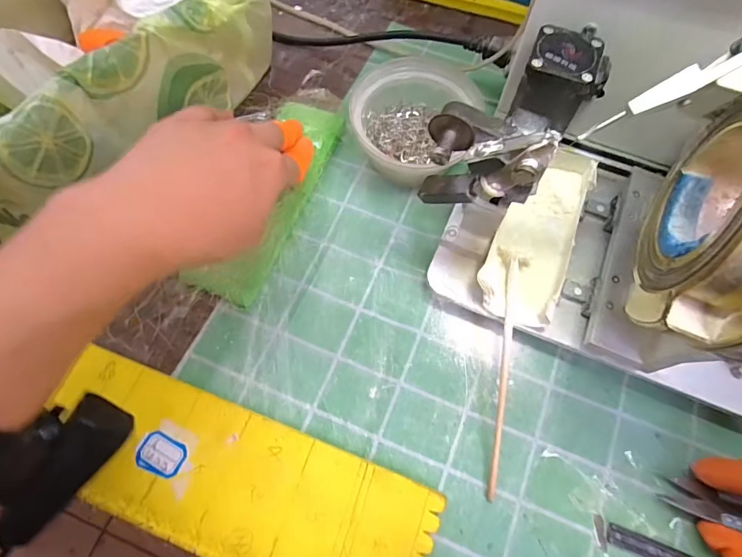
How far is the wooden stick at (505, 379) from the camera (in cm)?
28.6
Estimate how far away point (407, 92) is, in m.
0.323
